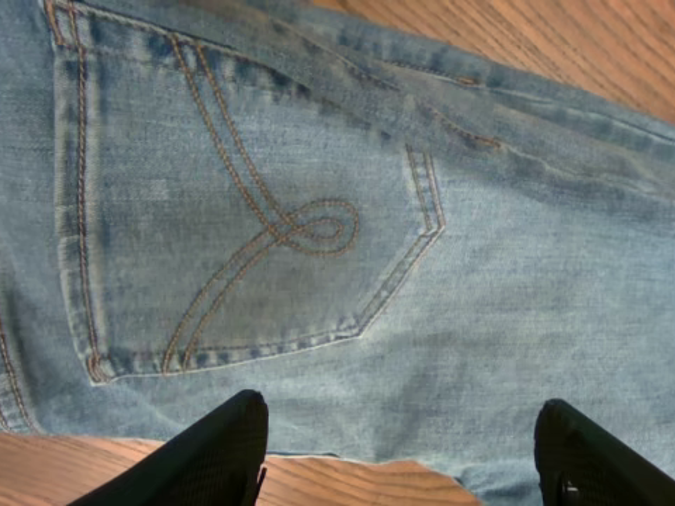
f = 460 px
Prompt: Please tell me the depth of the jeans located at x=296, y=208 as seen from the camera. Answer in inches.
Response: 8.5 in

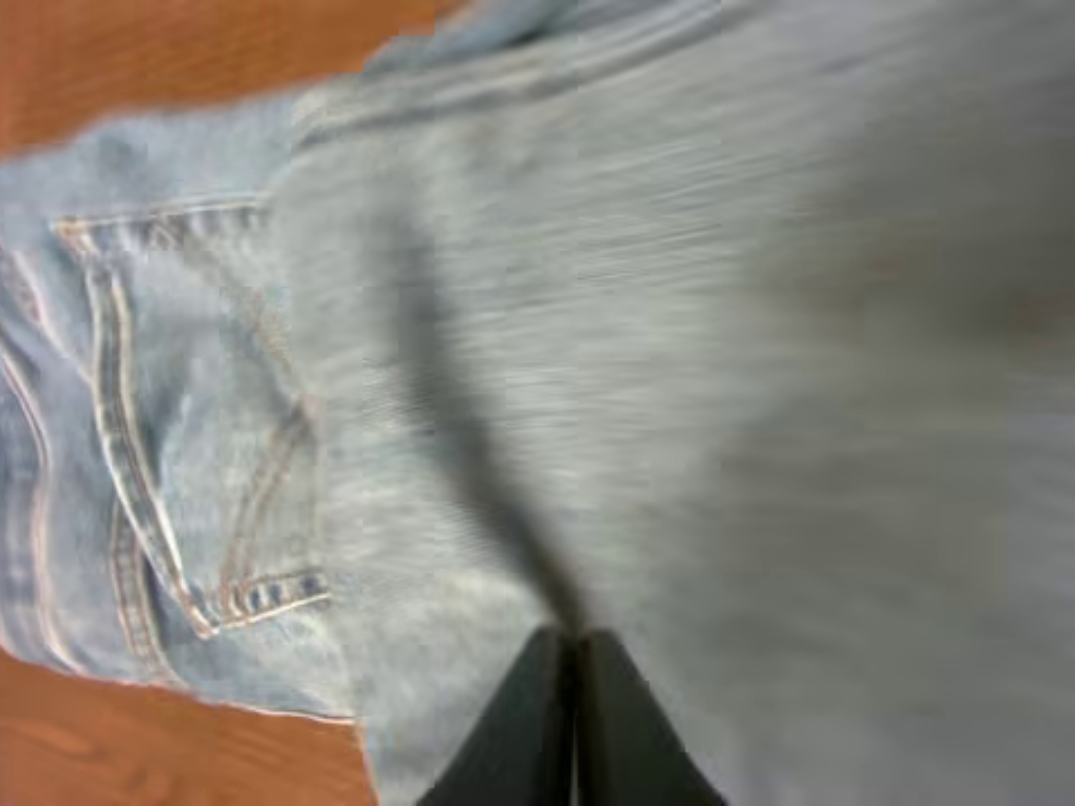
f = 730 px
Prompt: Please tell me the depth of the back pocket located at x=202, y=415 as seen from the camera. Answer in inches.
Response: 9.3 in

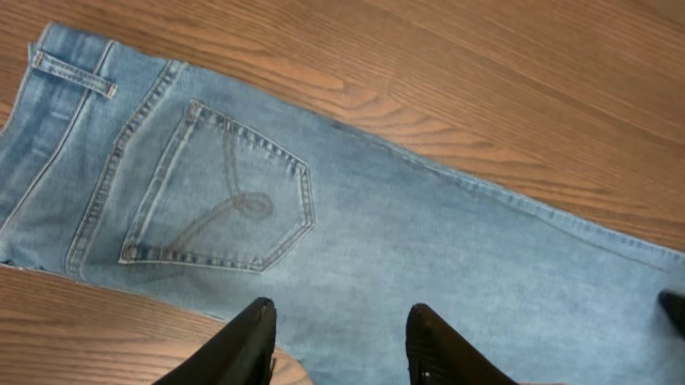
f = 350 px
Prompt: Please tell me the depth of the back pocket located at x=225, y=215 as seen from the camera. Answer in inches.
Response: 12.8 in

